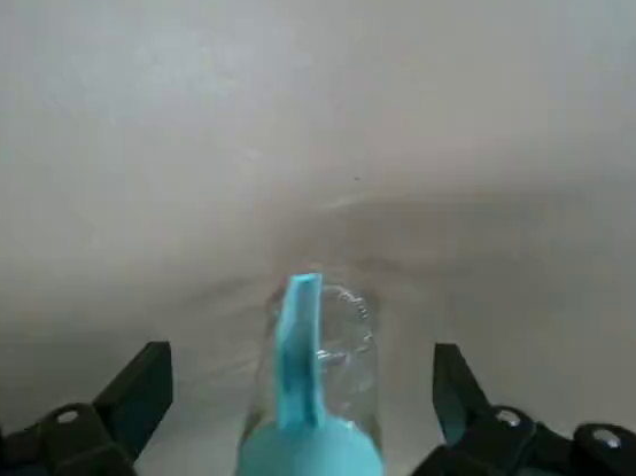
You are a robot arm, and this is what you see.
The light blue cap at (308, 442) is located 4 centimetres from the end effector's fingertips.
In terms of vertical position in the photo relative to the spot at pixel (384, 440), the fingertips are further up.
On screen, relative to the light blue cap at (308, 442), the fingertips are higher.
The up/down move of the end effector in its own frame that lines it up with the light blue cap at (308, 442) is 4 centimetres down.
